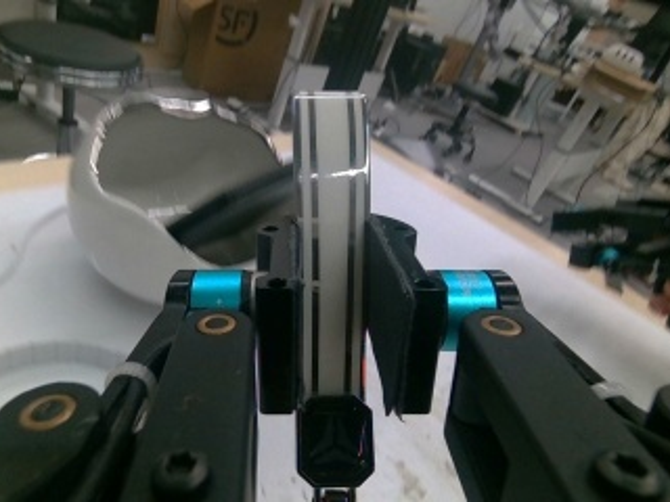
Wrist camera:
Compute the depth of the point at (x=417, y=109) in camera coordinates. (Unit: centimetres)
The depth is 378.5 centimetres.
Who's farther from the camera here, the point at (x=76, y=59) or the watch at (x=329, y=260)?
The point at (x=76, y=59) lies farther out.
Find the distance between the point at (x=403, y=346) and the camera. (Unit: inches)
About 3.2 inches.
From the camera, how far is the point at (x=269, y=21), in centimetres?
Estimated at 233.0 centimetres.
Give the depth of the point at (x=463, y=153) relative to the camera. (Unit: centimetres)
Estimated at 313.4 centimetres.
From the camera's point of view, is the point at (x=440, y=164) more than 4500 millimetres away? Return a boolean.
False
